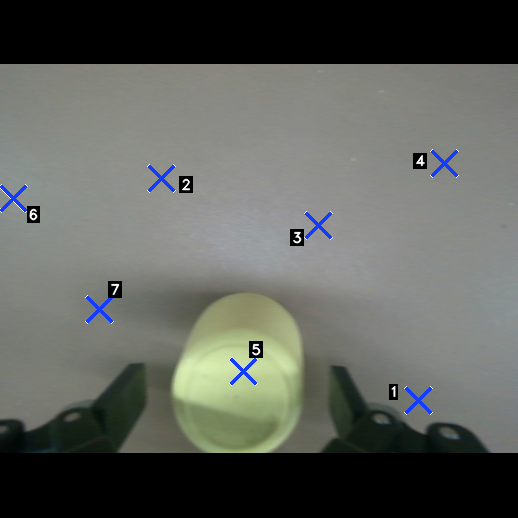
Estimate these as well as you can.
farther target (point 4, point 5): point 4
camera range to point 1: 210mm
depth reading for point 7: 210mm
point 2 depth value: 214mm
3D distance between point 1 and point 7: 225mm
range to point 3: 214mm
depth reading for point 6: 213mm
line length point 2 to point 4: 196mm
